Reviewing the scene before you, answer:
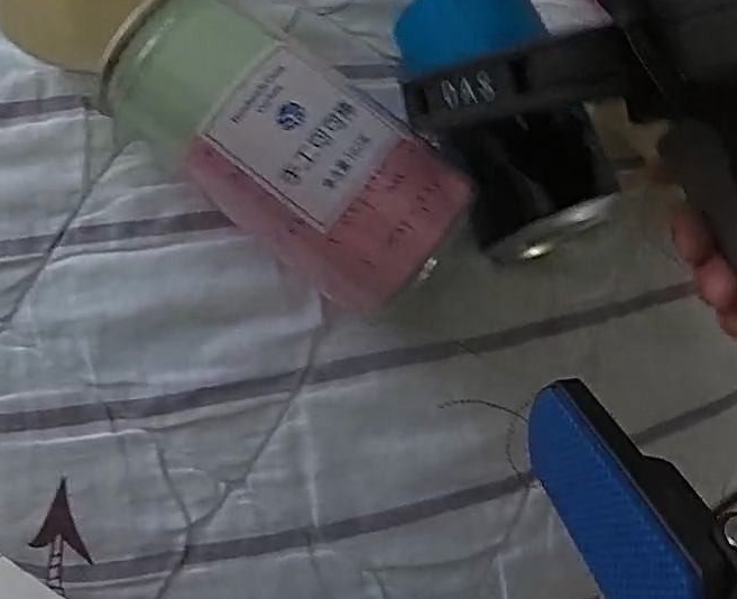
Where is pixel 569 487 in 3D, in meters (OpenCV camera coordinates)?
(0.034, 0.031, 0.108)

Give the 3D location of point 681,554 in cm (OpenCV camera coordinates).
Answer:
(4.0, 3.3, 7.7)

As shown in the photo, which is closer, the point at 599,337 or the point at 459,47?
the point at 459,47

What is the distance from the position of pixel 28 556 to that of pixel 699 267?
0.255 m

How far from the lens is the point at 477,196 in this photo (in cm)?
28.3

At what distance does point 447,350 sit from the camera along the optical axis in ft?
0.947

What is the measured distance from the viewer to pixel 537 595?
11.00 inches

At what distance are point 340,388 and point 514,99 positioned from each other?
0.136 meters

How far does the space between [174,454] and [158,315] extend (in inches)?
2.14

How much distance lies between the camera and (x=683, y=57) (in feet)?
0.457

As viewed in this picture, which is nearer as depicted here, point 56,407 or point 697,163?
point 697,163

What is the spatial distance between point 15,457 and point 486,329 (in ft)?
0.648

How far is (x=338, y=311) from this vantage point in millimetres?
278

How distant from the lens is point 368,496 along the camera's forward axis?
0.267m

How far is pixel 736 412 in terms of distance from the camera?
0.328 meters

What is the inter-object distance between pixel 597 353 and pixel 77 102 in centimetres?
25.7

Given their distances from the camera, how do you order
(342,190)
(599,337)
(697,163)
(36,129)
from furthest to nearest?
(599,337) > (36,129) > (342,190) > (697,163)

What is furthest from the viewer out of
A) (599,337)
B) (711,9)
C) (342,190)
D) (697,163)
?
(599,337)

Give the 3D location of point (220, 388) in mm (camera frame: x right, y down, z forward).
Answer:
(-55, 35, 259)

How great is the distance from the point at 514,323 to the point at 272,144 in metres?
0.138

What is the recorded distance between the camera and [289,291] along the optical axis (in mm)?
274

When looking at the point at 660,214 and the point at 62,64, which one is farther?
the point at 660,214

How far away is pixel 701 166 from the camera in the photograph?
17.7 centimetres
